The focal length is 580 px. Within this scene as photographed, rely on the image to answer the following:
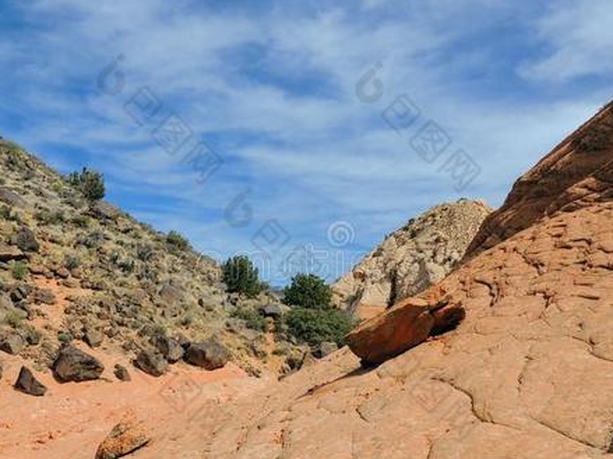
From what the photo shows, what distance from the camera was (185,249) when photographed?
41255 millimetres

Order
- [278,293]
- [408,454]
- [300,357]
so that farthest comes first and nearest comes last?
[278,293] → [300,357] → [408,454]

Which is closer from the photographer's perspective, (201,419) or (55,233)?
(201,419)

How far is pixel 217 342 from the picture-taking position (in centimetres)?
2624

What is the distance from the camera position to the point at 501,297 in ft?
32.5

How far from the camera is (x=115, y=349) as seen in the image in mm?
23050

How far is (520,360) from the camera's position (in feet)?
24.0

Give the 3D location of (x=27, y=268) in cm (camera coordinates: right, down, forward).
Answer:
(-1224, 171, 2490)

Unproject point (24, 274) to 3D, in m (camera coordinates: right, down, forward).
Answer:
(-12.13, 1.92, 24.43)

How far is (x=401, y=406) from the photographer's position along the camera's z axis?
765 centimetres

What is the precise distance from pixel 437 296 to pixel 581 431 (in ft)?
19.9

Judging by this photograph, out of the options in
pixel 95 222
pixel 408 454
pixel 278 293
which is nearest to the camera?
pixel 408 454

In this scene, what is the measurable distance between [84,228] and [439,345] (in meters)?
29.1

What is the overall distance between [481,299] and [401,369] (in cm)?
222

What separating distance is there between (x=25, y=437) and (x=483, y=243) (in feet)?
44.3

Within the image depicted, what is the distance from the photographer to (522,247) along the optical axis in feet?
36.2

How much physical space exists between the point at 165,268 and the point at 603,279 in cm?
2889

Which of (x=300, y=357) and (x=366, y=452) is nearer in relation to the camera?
(x=366, y=452)

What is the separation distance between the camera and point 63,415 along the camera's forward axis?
17668mm

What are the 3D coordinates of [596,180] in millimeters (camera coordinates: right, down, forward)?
(5451, -913, 11151)

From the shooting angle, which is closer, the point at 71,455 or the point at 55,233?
the point at 71,455

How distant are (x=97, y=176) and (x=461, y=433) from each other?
148 feet

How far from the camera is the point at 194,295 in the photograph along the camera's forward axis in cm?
3241
